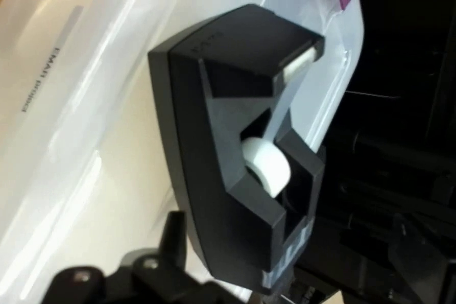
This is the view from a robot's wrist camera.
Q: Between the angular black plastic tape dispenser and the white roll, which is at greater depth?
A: The white roll
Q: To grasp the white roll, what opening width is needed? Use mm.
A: 19 mm
